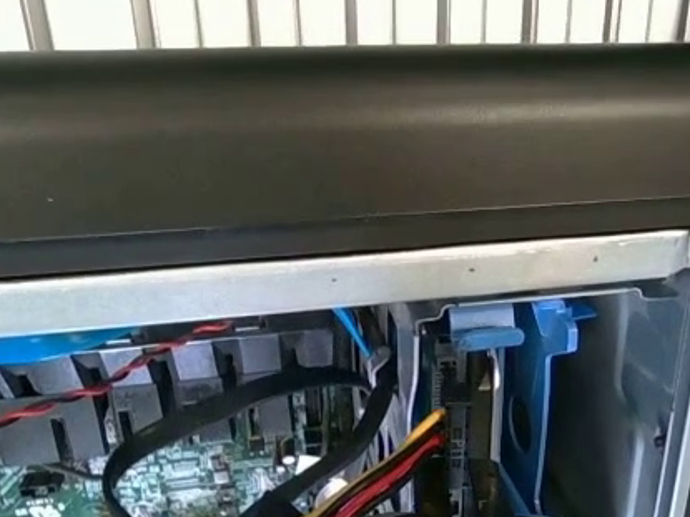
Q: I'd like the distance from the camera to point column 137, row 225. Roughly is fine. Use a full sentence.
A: In this image, the depth of point column 137, row 225 is roughly 12 centimetres.
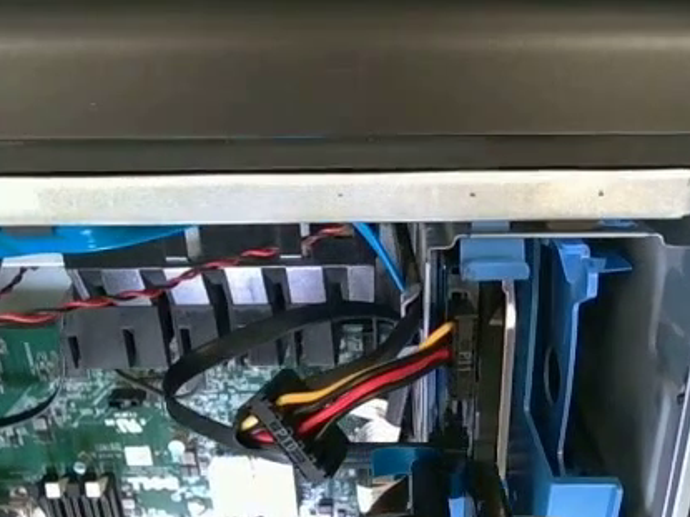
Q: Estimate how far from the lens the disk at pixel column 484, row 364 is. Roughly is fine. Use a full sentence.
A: The disk at pixel column 484, row 364 appears at a camera distance of 17 centimetres.
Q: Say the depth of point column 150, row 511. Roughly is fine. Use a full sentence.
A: The camera is separated from point column 150, row 511 by 37 centimetres.
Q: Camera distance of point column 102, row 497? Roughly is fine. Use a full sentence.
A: The camera is separated from point column 102, row 497 by 35 centimetres.
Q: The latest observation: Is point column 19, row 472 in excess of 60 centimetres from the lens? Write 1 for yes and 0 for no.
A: 0
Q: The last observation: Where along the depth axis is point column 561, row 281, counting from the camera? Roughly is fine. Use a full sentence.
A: The image puts point column 561, row 281 at a depth of 20 centimetres.
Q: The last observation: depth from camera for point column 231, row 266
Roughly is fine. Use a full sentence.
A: The distance from the camera to point column 231, row 266 comes out to 22 centimetres.
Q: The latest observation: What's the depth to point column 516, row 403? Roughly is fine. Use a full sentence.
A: Point column 516, row 403 is at a depth of 22 centimetres.
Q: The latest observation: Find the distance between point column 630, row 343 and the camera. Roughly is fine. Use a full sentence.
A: The image puts point column 630, row 343 at a depth of 21 centimetres.
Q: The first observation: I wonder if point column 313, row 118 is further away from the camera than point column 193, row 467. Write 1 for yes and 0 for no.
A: 0
